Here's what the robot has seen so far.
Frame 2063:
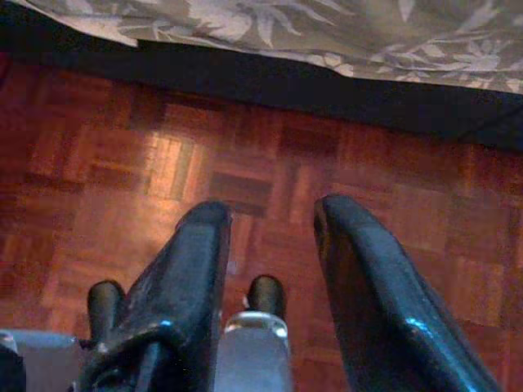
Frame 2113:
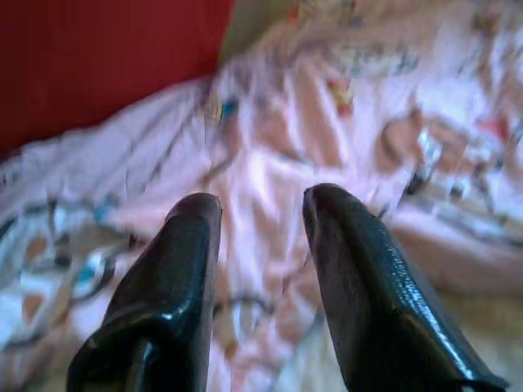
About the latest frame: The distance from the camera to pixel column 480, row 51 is 76.6 cm.
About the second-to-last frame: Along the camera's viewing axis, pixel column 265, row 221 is 68.0 cm out.
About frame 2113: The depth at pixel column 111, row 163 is 46.2 cm.
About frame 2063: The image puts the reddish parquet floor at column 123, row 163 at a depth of 67.7 cm.
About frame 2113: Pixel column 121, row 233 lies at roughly 37.9 cm from the camera.
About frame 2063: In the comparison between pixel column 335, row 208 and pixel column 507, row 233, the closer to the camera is pixel column 335, row 208.
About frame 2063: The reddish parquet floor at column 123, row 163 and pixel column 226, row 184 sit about 21.7 cm from each other.
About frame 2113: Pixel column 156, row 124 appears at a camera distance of 54.1 cm.
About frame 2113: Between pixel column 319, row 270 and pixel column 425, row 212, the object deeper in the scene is pixel column 425, row 212.
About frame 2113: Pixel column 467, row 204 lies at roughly 38.5 cm from the camera.
